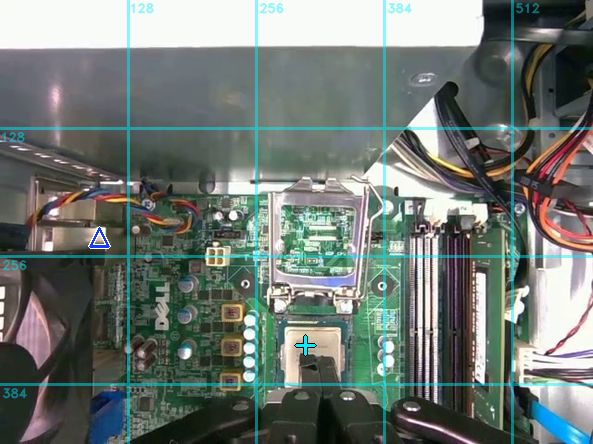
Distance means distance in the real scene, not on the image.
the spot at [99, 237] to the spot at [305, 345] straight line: 12 cm
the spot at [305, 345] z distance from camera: 20 cm
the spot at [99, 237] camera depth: 18 cm
